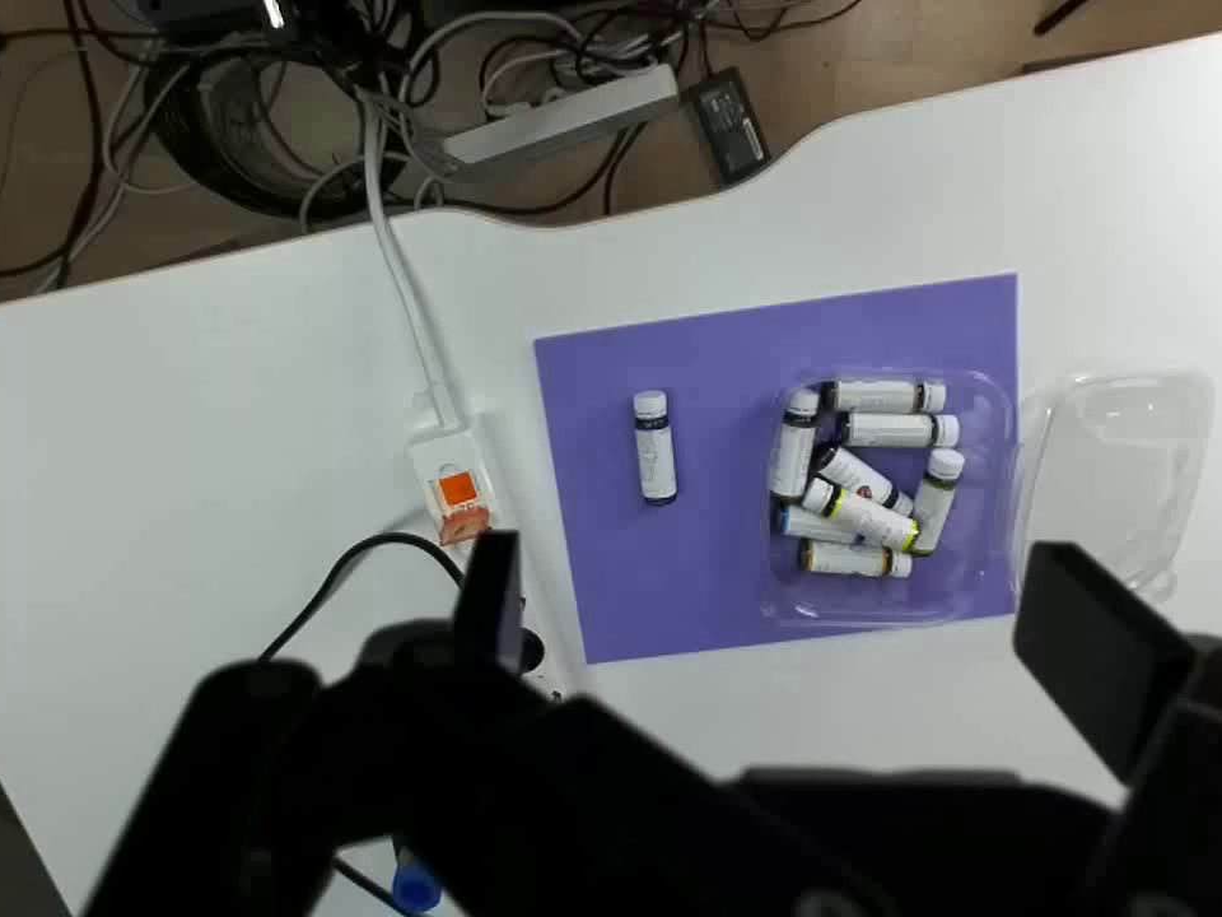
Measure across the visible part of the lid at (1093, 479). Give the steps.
True span: about 13.1 cm
Opposite edges: (1017, 473), (1196, 488)
Span in the image = sqrt((1196 - 1017)^2 + (488 - 473)^2) = 180 px
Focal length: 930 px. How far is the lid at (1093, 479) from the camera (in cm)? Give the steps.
Depth = focal length * true span / span in the image = 930 * 13.1 / 180 = 67.7 cm
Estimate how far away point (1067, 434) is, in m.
0.66
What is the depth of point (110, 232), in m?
1.34
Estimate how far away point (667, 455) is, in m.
0.65
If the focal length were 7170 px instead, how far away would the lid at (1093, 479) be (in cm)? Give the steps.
Depth = focal length * true span / span in the image = 7170 * 13.1 / 180 = 521.8 cm
